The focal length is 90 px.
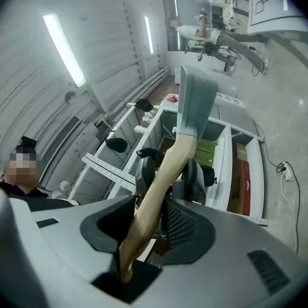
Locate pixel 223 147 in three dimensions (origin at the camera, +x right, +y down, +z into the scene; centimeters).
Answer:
(75.4, -6.6, 86.0)

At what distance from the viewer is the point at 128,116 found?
1.23 meters

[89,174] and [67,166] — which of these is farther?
[67,166]

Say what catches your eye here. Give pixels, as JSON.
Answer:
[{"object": "handle", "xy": [158, 186]}, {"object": "pan", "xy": [195, 102]}]

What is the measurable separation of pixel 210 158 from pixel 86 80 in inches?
80.61

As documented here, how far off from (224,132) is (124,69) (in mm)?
2722

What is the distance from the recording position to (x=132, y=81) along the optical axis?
229.8 centimetres

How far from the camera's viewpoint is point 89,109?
153.7cm

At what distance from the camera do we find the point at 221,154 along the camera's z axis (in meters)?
0.86

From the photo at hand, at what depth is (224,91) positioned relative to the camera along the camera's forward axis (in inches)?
67.62

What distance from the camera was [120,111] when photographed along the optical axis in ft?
6.20

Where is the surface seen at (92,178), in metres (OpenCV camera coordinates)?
(-0.732, 0.305, 0.948)

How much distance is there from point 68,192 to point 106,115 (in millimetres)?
1532

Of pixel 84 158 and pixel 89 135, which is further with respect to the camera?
pixel 89 135

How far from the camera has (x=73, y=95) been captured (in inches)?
34.74

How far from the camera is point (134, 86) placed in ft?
8.12

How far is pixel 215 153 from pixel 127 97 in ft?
7.01

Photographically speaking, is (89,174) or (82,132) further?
(82,132)
